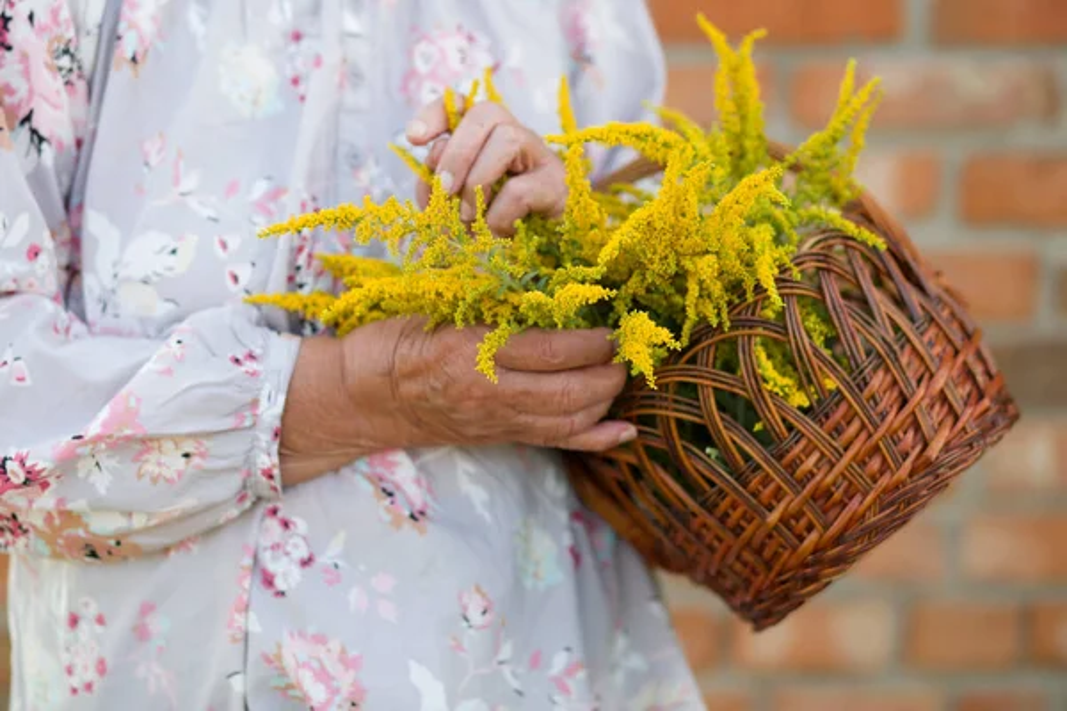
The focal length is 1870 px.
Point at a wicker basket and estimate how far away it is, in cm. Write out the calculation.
Location: (818, 448)
Endpoints: (644, 555), (961, 306)
Span in pixels = sqrt((961 - 644)^2 + (555 - 306)^2) = 403 px
Physical span ≈ 23.0 cm
Distance = focal length * physical span / span in pixels = 1870 * 23.0 / 403 = 106.7 cm
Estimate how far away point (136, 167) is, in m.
1.152
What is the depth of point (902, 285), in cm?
108.3
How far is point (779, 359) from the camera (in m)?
1.073
